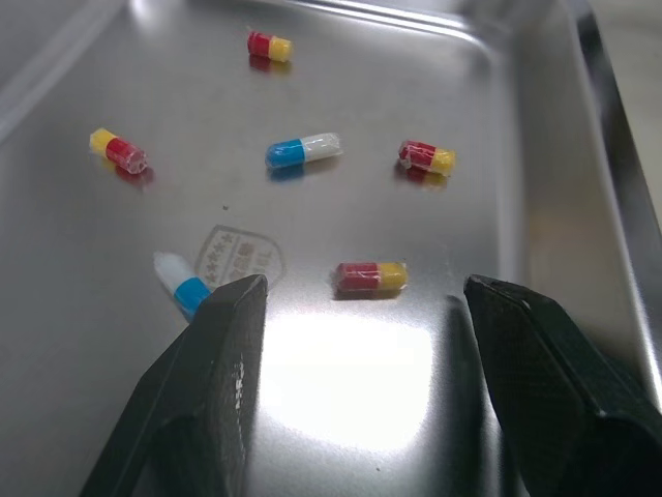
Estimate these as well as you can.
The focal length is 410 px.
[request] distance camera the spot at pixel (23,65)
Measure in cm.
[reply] It's roughly 13.3 cm from the lens.
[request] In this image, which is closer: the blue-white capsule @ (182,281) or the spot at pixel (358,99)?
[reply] the blue-white capsule @ (182,281)
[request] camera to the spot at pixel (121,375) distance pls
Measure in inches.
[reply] 3.6 in from the camera.
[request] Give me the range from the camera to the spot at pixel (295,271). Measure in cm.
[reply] The camera is 10.9 cm from the spot at pixel (295,271).
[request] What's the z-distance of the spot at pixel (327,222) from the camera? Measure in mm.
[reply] Depth: 119 mm.
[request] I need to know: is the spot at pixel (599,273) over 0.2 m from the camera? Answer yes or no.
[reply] No
